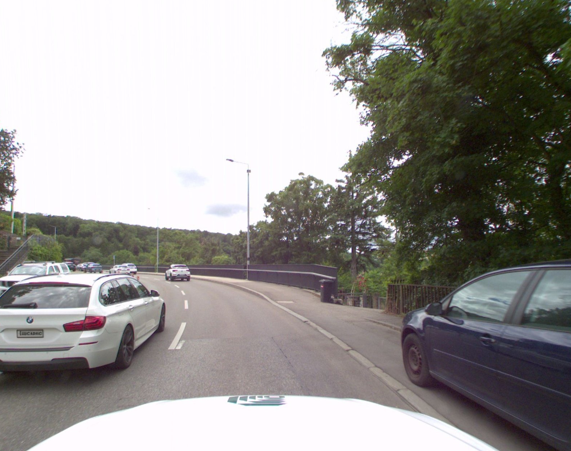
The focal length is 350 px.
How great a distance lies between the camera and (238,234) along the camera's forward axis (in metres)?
40.4

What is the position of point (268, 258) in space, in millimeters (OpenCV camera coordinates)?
(-1853, 3336, 34976)

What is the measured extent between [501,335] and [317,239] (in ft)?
82.9

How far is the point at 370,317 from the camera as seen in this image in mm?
9885

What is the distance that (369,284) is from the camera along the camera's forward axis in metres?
21.7

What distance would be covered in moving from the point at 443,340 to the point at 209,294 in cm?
1555

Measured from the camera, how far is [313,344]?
6.47 metres

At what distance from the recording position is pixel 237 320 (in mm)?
9569

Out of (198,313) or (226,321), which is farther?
(198,313)

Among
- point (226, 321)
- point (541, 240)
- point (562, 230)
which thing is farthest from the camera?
point (226, 321)

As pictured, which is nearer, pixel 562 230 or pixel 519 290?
pixel 519 290

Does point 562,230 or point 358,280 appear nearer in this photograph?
point 562,230

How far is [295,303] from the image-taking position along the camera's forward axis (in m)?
13.3

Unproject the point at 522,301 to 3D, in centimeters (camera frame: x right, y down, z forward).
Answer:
(176, 58, 279)

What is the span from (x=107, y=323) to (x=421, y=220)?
20.7 feet

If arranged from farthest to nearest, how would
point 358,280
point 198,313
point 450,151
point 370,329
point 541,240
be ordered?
point 358,280, point 198,313, point 370,329, point 541,240, point 450,151

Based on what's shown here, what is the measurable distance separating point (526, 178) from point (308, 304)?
8.20 metres

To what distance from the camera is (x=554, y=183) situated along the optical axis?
6052 mm

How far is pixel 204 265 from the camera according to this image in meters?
47.8

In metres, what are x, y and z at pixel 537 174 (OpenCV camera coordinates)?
(4.04, -0.78, 6.26)

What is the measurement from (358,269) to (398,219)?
2213 centimetres

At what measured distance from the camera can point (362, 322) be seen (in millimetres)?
8966

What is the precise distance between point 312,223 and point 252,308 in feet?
61.0
